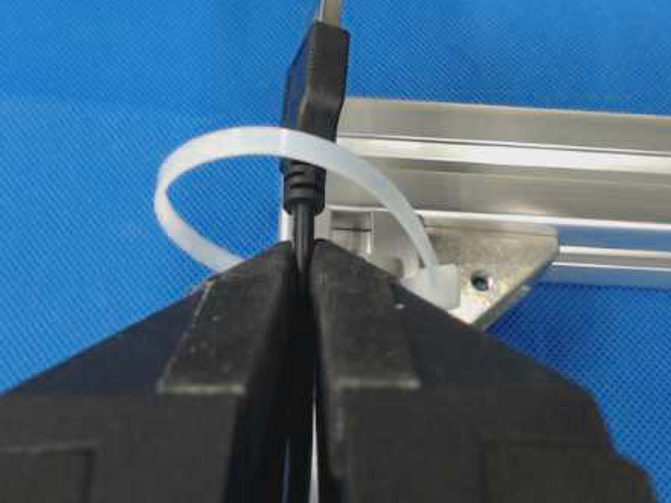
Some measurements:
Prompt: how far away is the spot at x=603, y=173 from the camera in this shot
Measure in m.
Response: Roughly 0.208 m.

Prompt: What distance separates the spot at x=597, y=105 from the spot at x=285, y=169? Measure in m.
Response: They're about 0.131 m apart.

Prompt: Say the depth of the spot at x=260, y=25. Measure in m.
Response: About 0.256 m from the camera.

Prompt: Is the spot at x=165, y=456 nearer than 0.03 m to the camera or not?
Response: no

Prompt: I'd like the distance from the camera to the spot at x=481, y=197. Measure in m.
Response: 0.204 m, roughly.

